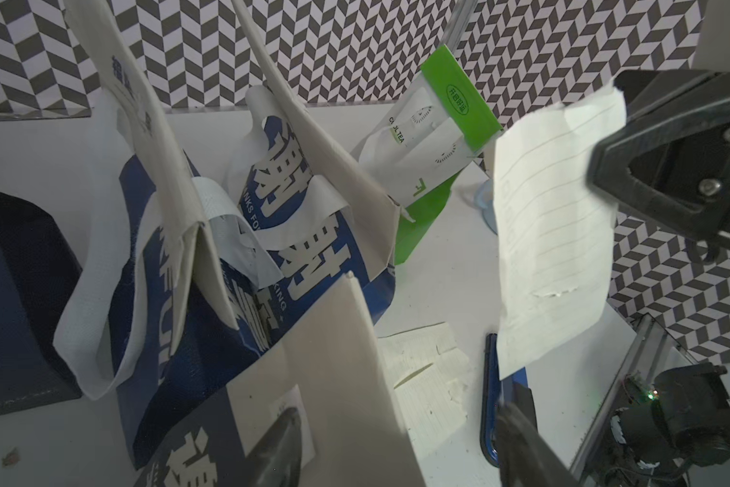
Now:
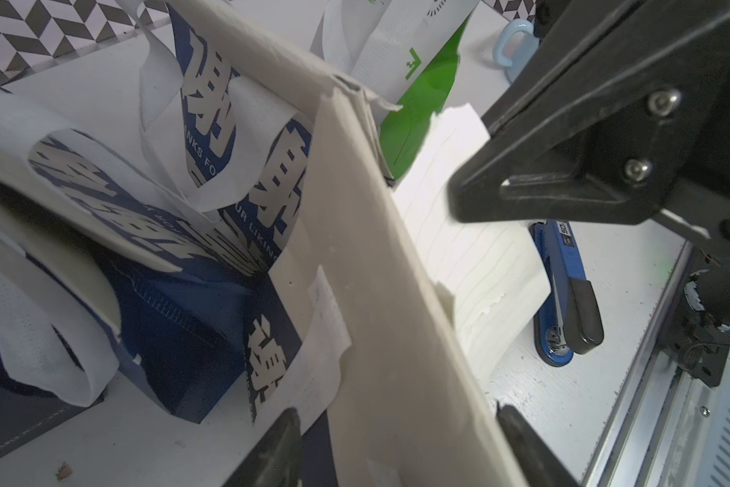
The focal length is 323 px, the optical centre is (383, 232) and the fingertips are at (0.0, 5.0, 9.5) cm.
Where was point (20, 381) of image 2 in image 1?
[58, 353]
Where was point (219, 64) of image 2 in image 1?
[291, 158]
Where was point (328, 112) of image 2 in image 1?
[370, 213]
